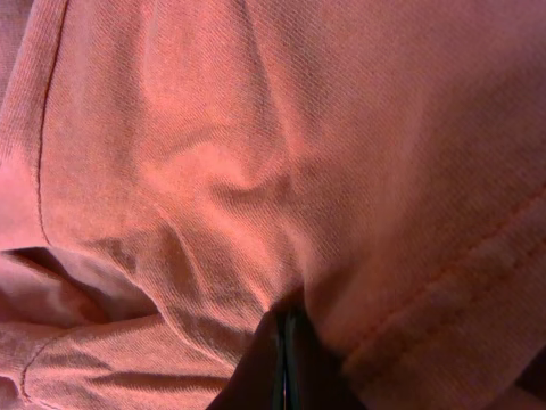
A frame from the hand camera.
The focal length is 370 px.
pixel (120, 337) z distance from camera - 12 centimeters.
pixel (458, 62) z distance from camera - 7 centimeters.
pixel (49, 285) z distance from camera - 14 centimeters.
pixel (116, 321) z distance from camera - 13 centimeters.
pixel (355, 163) z distance from camera - 8 centimeters.
pixel (217, 355) z distance from camera - 10 centimeters.
